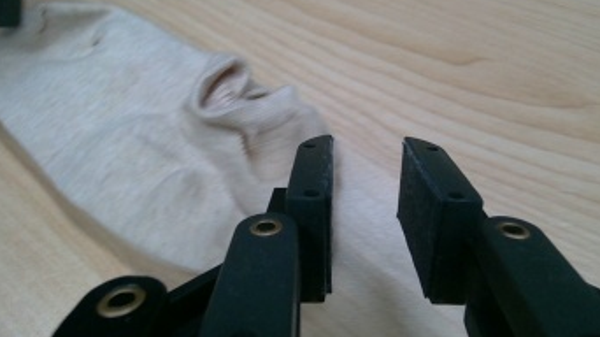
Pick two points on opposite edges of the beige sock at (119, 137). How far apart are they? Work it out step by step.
Actual size ≈ 8.6 cm
Edge pixels: (70, 201), (190, 45)
Size in the image = √((190 - 70)² + (201 - 45)²) = 197 px
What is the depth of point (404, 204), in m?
0.100
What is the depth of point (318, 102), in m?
0.171
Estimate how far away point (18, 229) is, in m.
0.138
